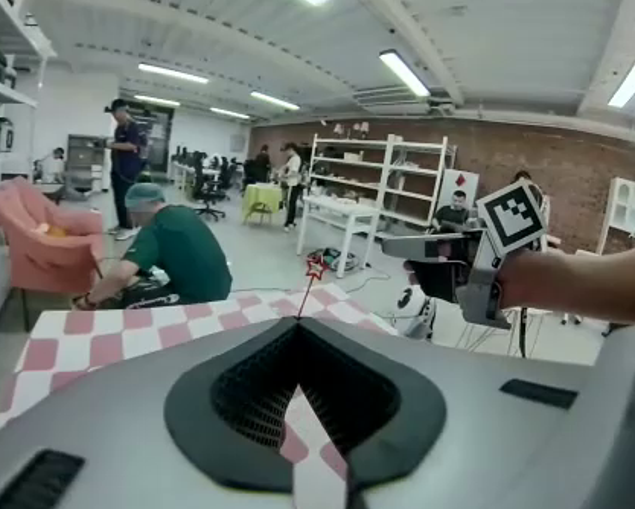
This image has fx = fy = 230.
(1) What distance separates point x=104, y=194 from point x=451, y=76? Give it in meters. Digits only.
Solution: 6.89
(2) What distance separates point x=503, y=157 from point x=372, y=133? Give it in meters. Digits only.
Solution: 2.58
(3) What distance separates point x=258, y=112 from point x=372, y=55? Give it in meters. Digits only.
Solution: 3.34
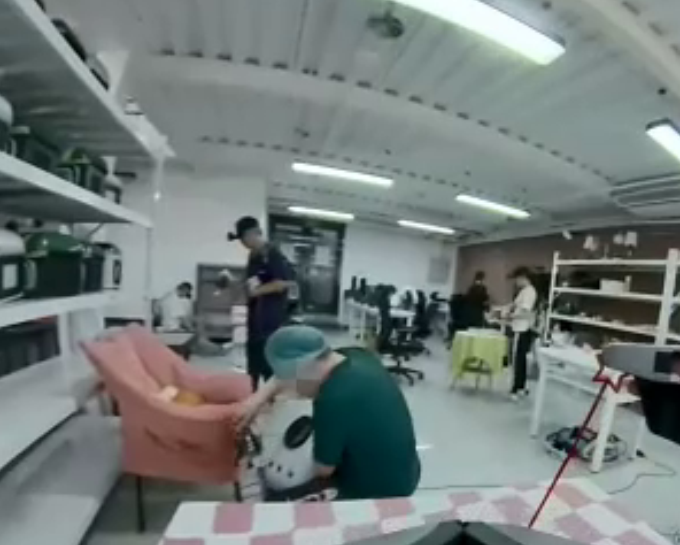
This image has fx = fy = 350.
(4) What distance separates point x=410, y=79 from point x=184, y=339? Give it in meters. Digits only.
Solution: 2.76
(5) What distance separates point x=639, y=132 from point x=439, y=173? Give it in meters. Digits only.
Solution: 2.95
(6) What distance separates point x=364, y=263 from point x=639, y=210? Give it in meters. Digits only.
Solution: 4.09
